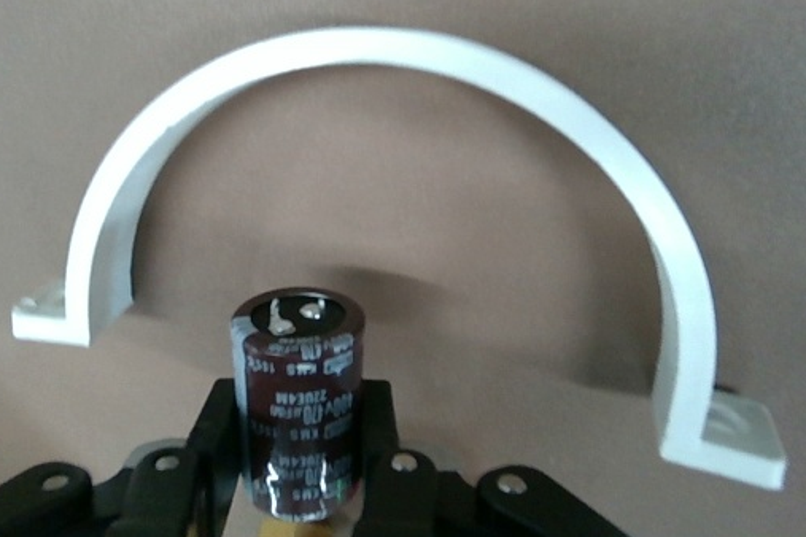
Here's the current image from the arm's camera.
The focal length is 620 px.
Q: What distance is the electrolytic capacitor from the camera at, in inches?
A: Close to 5.1 in.
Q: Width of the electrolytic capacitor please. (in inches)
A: About 1.1 in across.
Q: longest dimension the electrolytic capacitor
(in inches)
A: Around 2.1 in long.
